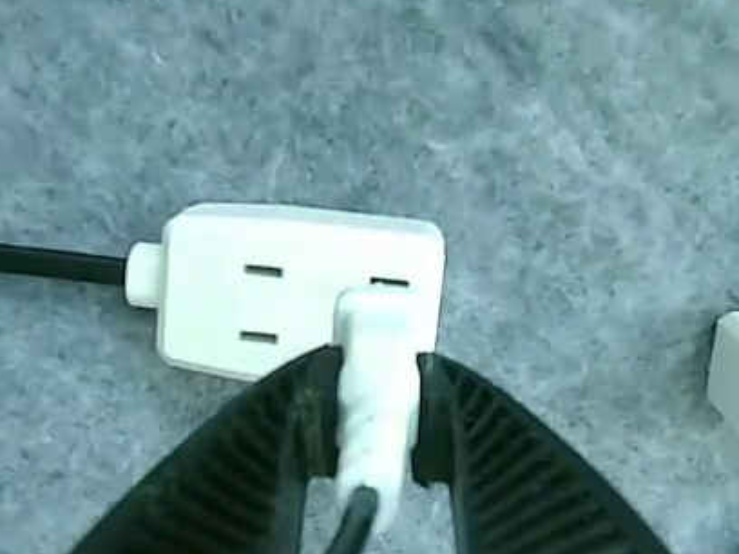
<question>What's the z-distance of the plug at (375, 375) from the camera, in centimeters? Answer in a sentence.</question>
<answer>The plug at (375, 375) sits 12.2 cm from the camera.</answer>
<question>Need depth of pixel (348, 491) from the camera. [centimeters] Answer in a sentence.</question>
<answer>Along the camera's viewing axis, pixel (348, 491) is 11.2 cm out.</answer>
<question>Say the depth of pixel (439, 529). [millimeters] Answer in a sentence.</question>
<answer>From the viewpoint of this photo, pixel (439, 529) is 176 mm away.</answer>
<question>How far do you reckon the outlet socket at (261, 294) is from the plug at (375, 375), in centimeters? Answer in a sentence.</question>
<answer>The actual distance between the outlet socket at (261, 294) and the plug at (375, 375) is close to 3.2 cm.</answer>
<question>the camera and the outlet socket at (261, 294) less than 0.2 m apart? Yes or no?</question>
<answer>yes</answer>
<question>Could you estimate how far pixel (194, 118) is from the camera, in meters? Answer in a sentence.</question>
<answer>In camera coordinates, pixel (194, 118) has a depth of 0.159 m.</answer>
